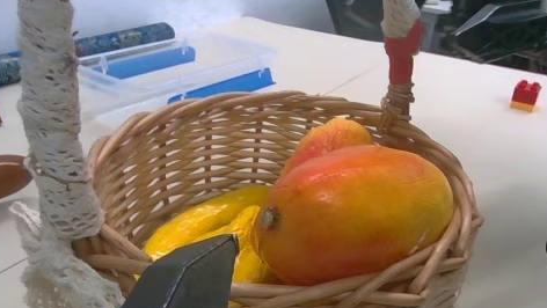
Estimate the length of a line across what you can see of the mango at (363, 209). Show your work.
True size ≈ 8.3 cm
Edges: (254, 231), (451, 192)
Size in the image = √((451 - 254)² + (231 - 192)²) = 201 px
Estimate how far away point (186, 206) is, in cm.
29.7
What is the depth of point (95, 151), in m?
0.22
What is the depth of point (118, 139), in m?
0.23
